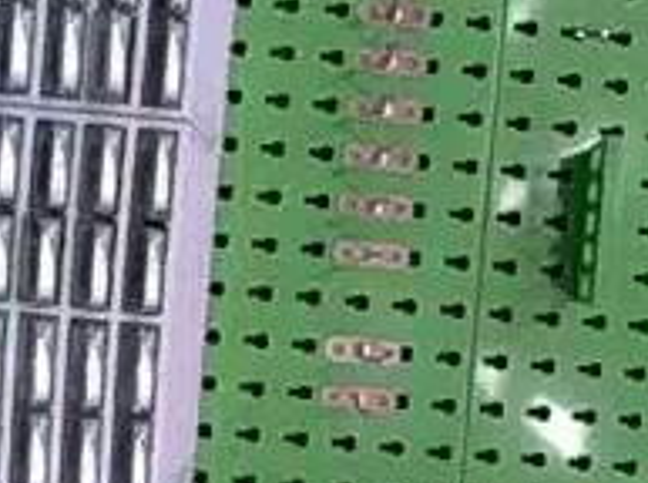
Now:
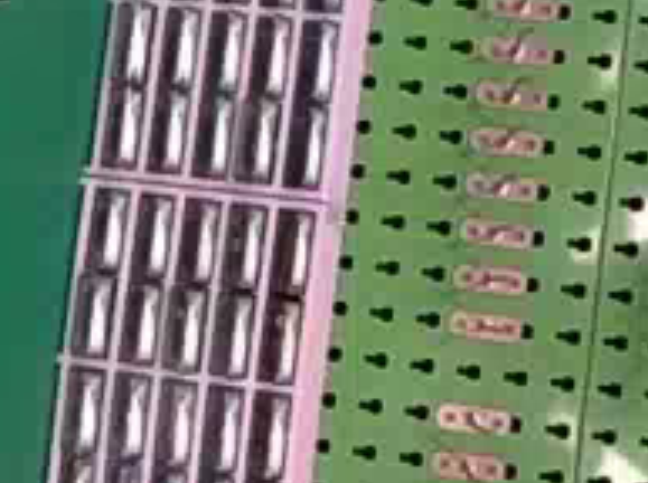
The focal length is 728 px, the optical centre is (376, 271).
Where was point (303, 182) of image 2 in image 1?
[163, 100]
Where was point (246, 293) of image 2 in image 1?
[106, 219]
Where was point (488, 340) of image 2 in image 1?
[375, 268]
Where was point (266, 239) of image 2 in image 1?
[125, 162]
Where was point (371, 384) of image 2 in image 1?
[255, 318]
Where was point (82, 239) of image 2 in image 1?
out of view
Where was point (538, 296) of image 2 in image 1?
[425, 221]
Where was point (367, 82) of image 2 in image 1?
[242, 0]
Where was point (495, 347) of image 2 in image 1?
[382, 275]
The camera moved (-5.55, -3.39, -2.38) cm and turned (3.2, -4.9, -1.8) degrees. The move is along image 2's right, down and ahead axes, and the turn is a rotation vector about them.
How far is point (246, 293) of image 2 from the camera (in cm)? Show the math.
In image 1: (106, 219)
Lens distortion: small
Without the rotation = (106, 219) rotated by (-3.2, 4.9, 1.8) degrees = (176, 253)
Parallax in x = 176 − 246 = -70 px
Pixels from centre = 176 − 376 = -200 px
Depth = (focal length × move right − pixels from centre × move ahead) / parallax = (728 × (-5.55) − (-200) × (-2.38)) / (-70) = (-4040.4 − 476) / (-70) = -4516.4 / (-70) = 64.5 cm
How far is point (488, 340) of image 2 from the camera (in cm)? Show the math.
In image 1: (375, 268)
Lens distortion: small
Without the rotation = (375, 268) rotated by (-3.2, 4.9, 1.8) degrees = (437, 310)
Parallax in x = 437 − 488 = -51 px
Pixels from centre = 437 − 376 = 61 px
Depth = (focal length × move right − pixels from centre × move ahead) / parallax = (728 × (-5.55) − 61 × (-2.38)) / (-51) = (-4040.4 − (-145.18)) / (-51) = -3895.22 / (-51) = 76.4 cm
